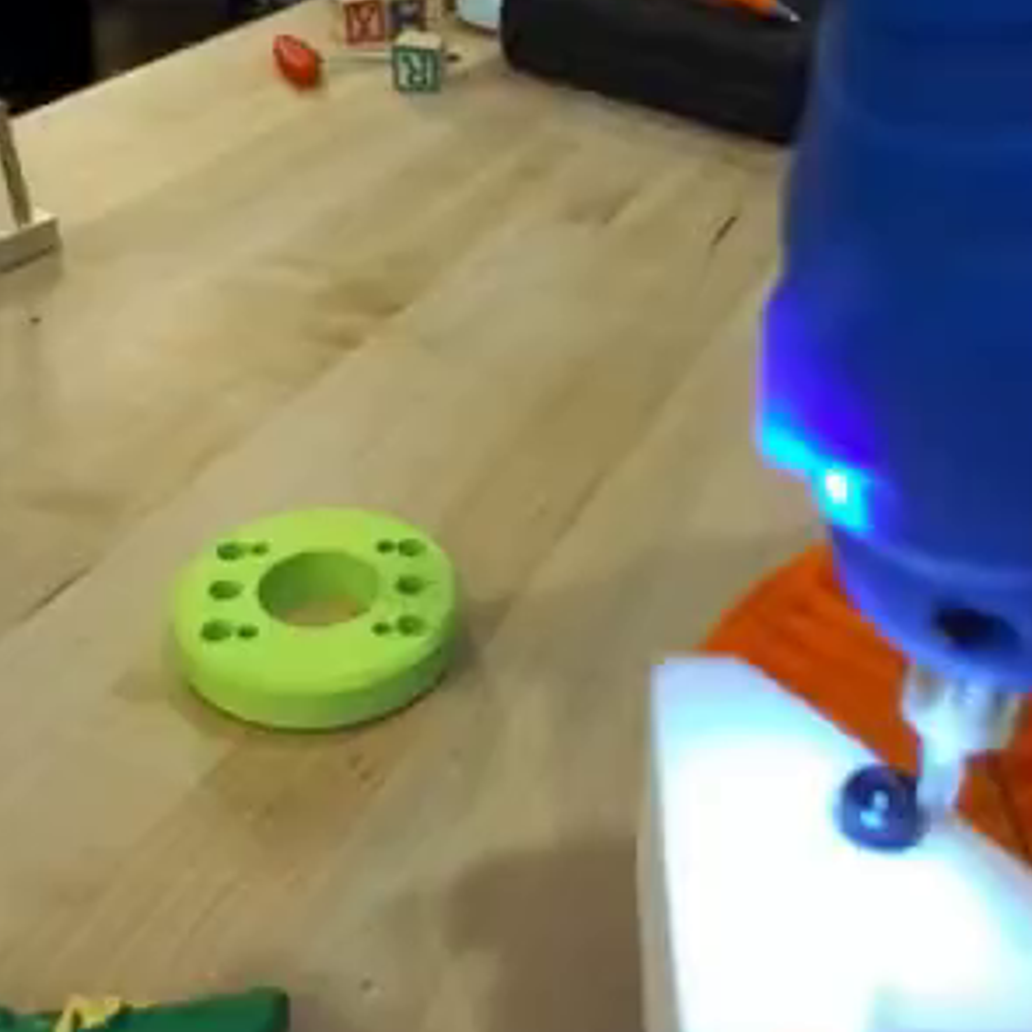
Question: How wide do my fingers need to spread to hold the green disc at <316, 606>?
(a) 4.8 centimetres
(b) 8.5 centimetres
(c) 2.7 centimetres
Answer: (b)

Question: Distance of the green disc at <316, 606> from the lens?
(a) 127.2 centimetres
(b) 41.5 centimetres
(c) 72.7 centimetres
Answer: (b)

